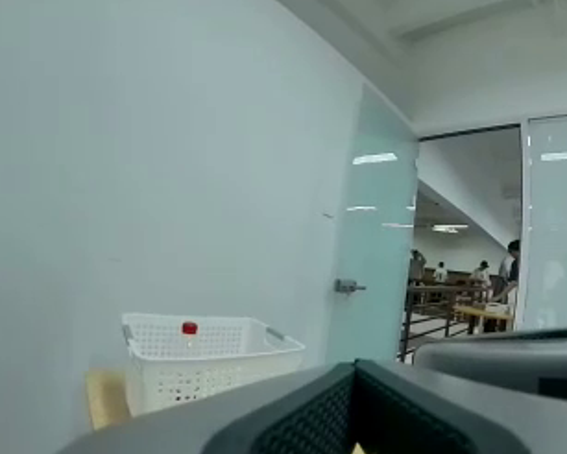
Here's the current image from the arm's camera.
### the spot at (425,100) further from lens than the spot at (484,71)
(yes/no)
Yes.

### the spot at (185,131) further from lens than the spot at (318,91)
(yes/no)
No.

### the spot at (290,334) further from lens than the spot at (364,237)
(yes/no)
No.

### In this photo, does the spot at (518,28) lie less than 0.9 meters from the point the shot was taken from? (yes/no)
No.

